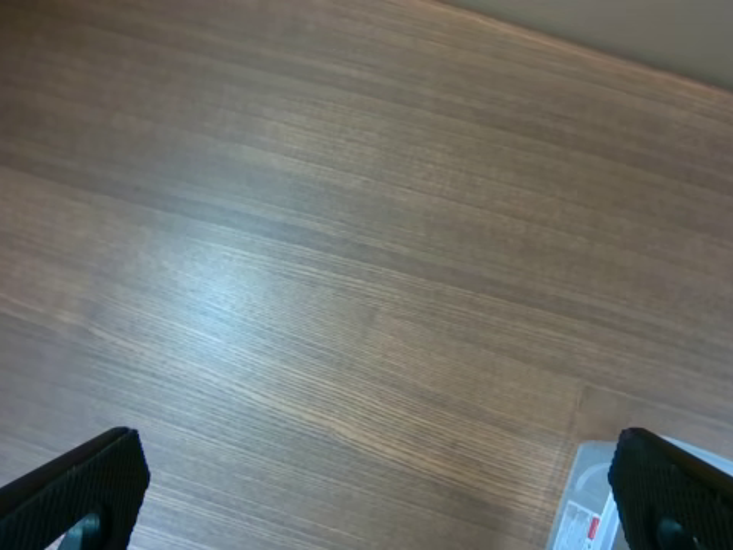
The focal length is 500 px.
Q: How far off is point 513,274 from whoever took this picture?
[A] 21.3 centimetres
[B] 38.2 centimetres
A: B
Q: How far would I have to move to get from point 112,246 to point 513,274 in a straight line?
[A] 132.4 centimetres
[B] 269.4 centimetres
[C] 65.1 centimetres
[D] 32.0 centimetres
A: D
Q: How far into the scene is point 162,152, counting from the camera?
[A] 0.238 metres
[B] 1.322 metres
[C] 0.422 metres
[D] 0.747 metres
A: C
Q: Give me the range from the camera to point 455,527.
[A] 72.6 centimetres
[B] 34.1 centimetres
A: B
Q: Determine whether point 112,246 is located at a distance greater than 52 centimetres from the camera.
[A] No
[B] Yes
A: A
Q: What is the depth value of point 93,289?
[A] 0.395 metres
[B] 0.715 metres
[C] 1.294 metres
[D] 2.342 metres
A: A
